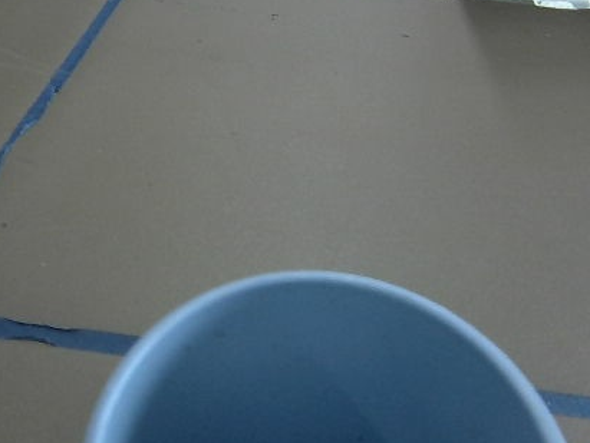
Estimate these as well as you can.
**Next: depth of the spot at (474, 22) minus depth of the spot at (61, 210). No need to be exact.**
22 cm more distance.

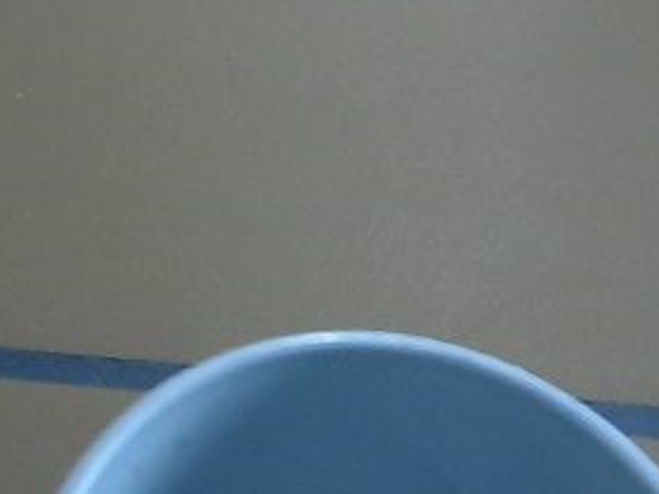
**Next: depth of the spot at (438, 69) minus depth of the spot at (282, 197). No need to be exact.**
6 cm more distance.

